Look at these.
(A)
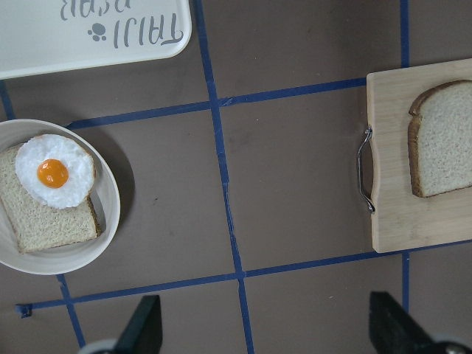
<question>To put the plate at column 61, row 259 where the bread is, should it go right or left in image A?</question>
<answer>right</answer>
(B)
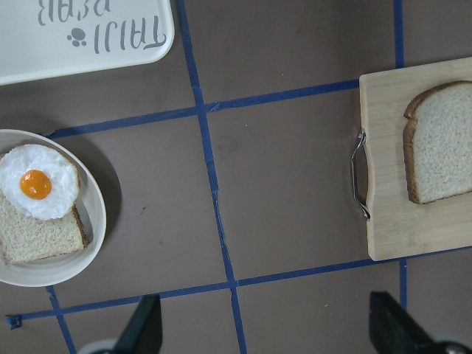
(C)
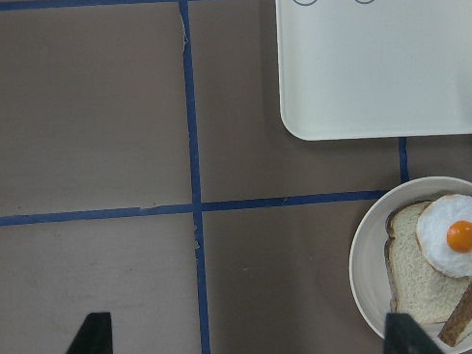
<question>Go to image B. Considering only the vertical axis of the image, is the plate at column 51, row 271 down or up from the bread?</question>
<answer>down</answer>
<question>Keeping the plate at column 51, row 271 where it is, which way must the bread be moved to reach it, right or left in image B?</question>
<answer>left</answer>
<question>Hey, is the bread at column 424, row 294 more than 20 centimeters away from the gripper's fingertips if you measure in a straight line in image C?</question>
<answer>Yes.</answer>
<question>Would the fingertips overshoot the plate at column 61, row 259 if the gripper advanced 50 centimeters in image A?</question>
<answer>Yes.</answer>
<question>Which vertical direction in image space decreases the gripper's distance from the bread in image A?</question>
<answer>up</answer>
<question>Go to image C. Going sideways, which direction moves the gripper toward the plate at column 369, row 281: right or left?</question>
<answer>right</answer>
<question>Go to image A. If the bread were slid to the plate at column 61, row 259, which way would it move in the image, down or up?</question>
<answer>down</answer>
